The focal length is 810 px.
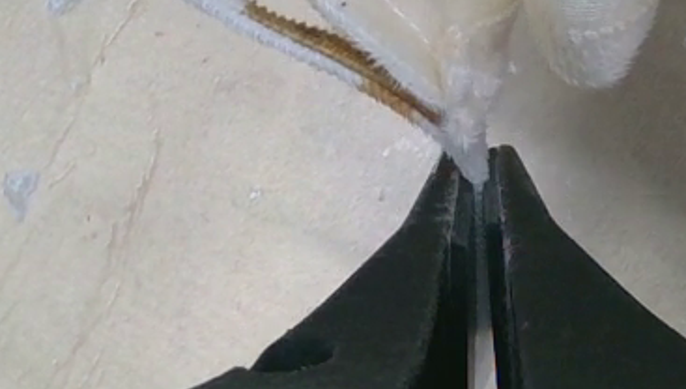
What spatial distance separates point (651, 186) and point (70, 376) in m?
0.193

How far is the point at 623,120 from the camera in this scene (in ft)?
0.653

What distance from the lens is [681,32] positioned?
0.190 meters

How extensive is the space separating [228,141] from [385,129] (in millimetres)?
54

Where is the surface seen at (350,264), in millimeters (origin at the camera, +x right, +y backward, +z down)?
(3, -230, 20)

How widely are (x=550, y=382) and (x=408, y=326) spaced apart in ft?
0.055

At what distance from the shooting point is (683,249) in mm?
191

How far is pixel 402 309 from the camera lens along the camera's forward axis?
0.077 m

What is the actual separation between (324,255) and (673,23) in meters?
0.114

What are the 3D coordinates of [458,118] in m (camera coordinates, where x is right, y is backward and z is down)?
(0.018, -0.126, -0.012)

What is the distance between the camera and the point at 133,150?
0.897ft

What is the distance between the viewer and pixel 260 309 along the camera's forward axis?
0.245m

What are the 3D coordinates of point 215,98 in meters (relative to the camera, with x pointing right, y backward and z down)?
(-0.038, -0.260, -0.030)

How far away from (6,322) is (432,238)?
0.759 ft

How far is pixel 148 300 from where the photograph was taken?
0.265 metres

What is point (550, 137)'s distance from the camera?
0.681 feet

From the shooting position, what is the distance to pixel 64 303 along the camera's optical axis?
28.1 cm

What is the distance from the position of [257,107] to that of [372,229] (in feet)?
0.180
